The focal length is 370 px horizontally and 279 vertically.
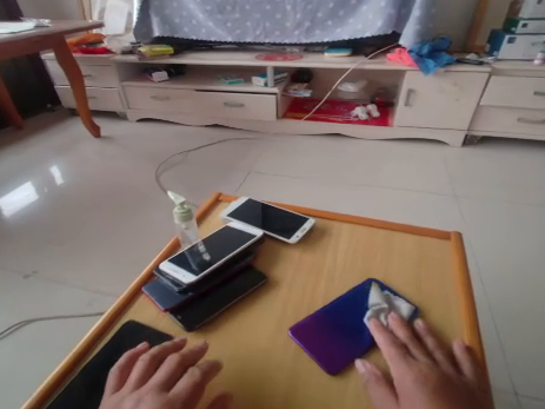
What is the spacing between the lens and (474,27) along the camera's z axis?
1677 mm

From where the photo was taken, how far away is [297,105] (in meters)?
2.022

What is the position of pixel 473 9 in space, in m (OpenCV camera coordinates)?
(0.948, -1.208, 1.624)

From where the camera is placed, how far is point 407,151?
180.1 cm

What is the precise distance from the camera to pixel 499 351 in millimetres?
1012

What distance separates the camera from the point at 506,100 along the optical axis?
5.486ft

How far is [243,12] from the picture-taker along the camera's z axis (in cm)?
163.5

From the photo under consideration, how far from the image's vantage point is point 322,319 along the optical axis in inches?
20.09

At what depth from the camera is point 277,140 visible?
5.789 ft

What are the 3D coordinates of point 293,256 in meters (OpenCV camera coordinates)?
(0.030, 0.099, 0.608)

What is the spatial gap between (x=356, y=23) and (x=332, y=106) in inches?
22.67

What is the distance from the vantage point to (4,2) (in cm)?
188.3

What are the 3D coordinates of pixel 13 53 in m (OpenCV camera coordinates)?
(-0.965, -0.735, 1.215)
